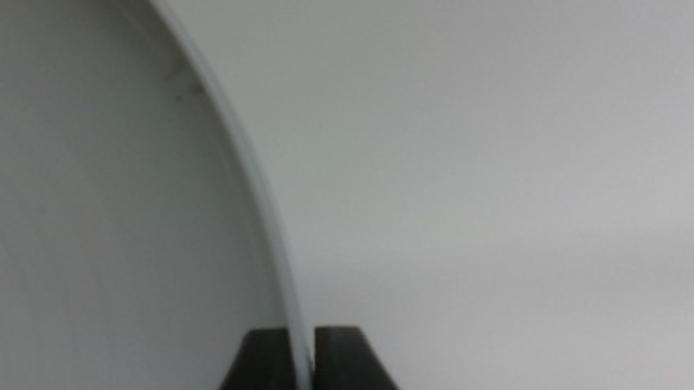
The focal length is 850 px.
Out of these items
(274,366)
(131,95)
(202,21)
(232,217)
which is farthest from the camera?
(202,21)

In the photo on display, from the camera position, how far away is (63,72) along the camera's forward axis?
0.129 meters

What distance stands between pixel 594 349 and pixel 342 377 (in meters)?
0.241

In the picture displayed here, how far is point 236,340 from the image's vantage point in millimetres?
128

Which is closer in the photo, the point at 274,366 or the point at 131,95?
the point at 274,366

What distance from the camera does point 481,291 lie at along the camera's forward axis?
329 mm

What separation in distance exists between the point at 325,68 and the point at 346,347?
268 millimetres

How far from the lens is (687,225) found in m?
0.327

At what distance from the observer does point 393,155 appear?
13.71 inches

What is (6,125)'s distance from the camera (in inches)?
5.15

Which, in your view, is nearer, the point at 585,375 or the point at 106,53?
the point at 106,53

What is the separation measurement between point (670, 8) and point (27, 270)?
0.297 metres

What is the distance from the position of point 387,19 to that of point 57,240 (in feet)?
0.849

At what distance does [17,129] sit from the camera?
0.131 m

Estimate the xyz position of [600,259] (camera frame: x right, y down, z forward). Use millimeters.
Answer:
(94, 24, 327)

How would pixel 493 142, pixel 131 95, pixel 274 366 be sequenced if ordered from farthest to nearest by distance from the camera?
1. pixel 493 142
2. pixel 131 95
3. pixel 274 366

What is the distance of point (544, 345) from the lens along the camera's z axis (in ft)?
1.055

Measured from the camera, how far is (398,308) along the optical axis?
1.090 ft

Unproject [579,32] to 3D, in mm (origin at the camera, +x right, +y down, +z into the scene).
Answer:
(94, -66, 354)

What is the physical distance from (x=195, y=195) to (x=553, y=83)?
9.81 inches

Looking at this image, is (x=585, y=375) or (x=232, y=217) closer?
(x=232, y=217)

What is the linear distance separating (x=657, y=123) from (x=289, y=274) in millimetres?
153

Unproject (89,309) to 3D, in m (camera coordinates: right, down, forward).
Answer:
(-0.040, 0.018, 0.131)
